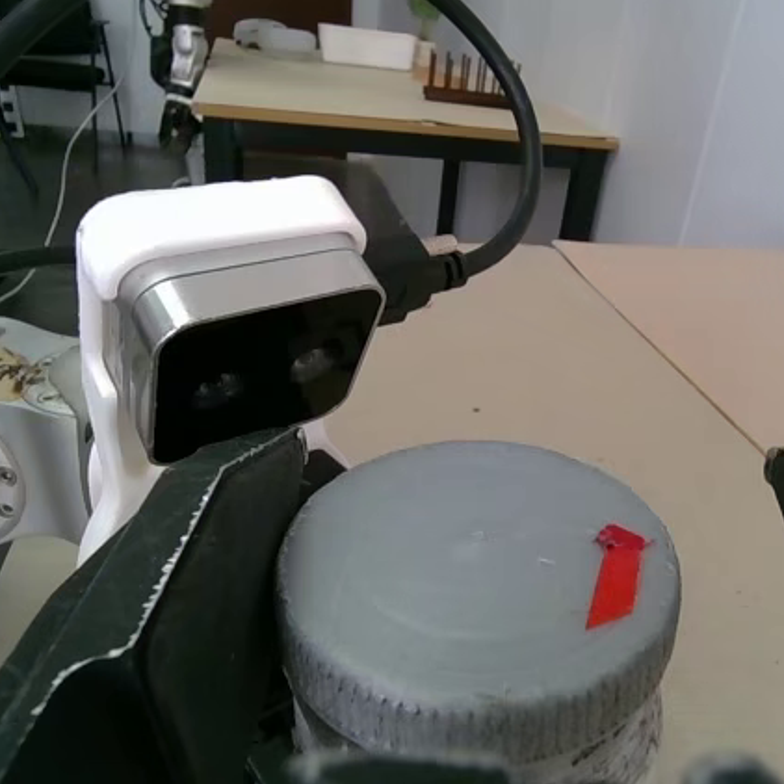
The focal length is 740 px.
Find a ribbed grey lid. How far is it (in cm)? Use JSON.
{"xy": [480, 593], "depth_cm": 7.5}
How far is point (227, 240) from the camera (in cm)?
11.8
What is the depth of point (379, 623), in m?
0.07
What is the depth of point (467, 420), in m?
0.43
